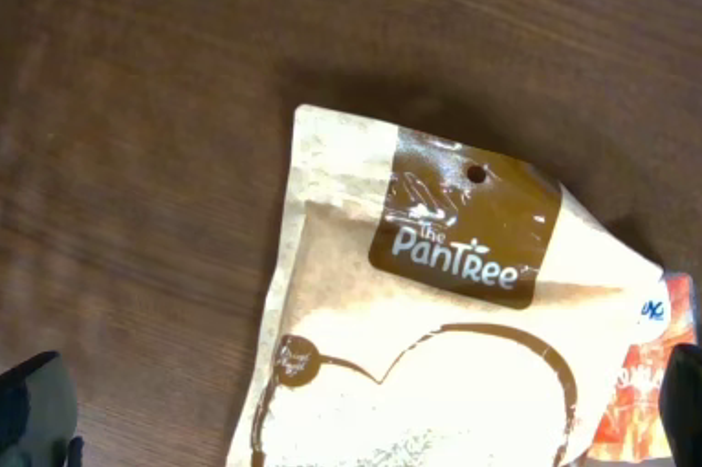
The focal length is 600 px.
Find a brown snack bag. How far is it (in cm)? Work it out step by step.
Position in the image: (457, 290)
Endpoints: (266, 302), (619, 372)
Apparent size = √((619 − 266)² + (372 − 302)²) = 360 px
Physical size ≈ 15.2 cm
Distance = focal length × physical size ÷ apparent size = 600 × 15.2 ÷ 360 = 25.3 cm
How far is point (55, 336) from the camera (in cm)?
27.3
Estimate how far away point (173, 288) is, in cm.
27.3
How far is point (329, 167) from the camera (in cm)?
26.0
